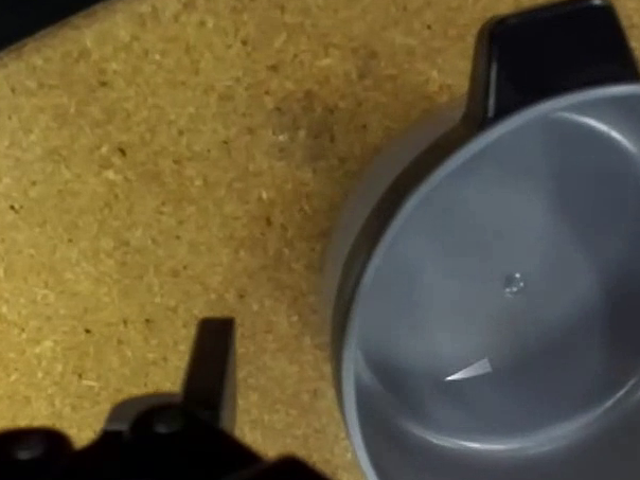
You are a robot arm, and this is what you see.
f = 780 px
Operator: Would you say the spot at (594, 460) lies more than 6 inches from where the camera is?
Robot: yes
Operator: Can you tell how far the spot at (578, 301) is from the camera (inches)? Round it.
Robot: 9
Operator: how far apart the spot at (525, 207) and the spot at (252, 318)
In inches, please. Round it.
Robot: 3
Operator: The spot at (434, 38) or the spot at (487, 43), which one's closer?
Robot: spot at (487, 43)
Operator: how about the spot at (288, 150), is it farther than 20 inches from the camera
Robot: no
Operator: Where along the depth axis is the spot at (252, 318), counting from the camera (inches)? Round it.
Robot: 9
